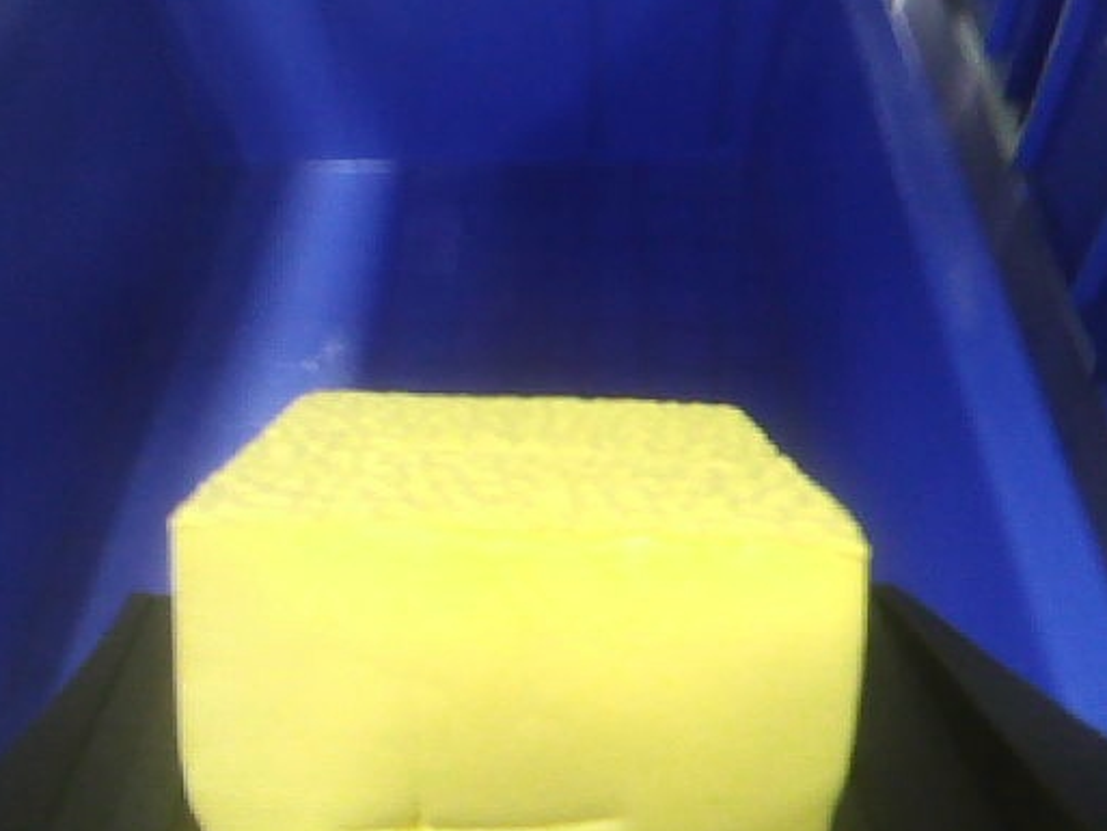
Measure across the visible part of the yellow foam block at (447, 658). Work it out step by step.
Actual size ≈ 5.2 cm
Edges: (175, 658), (864, 658)
Apparent size = 864 − 175 = 689 px
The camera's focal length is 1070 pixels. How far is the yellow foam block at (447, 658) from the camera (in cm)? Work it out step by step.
Distance = focal length × actual size ÷ apparent size = 1070 × 5.2 ÷ 689 = 8.1 cm
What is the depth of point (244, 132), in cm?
60.2
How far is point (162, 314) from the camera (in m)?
0.533
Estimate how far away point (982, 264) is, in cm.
31.3
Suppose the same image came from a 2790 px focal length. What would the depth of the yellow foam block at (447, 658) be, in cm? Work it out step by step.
Distance = focal length × actual size ÷ apparent size = 2790 × 5.2 ÷ 689 = 21.1 cm
